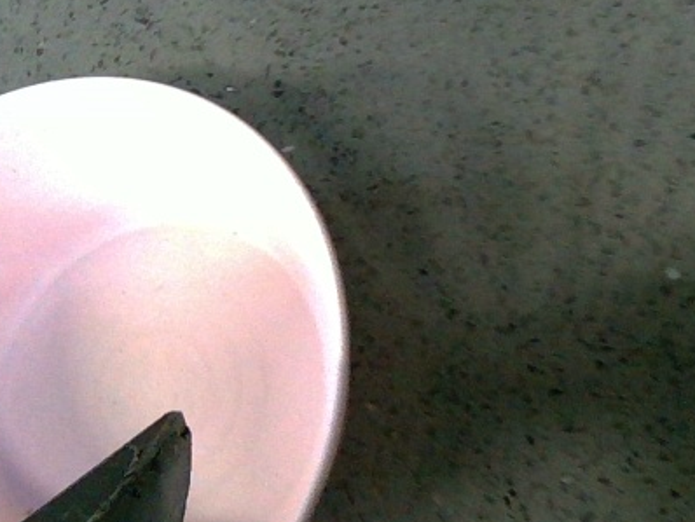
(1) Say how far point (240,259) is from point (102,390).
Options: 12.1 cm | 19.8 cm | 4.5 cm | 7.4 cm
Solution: 4.5 cm
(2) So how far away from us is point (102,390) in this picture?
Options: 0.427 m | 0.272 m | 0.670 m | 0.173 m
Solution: 0.173 m
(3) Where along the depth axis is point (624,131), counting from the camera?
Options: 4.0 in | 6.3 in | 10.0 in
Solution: 6.3 in
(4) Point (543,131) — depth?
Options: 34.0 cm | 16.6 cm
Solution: 16.6 cm
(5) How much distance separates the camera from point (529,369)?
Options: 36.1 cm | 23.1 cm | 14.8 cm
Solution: 14.8 cm
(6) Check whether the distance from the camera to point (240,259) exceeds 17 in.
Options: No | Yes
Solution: No
